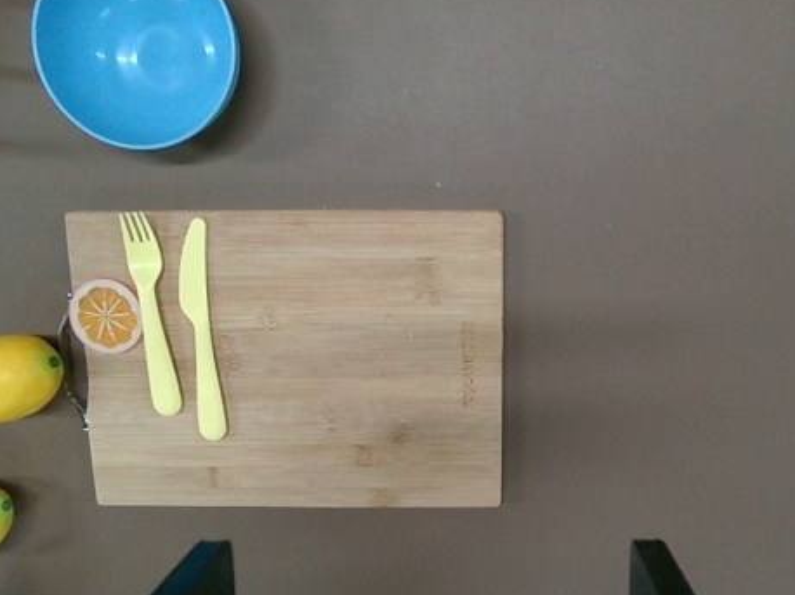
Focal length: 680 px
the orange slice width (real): 0.06 meters
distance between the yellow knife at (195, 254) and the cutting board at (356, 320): 0.13 meters
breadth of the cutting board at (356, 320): 0.33 meters
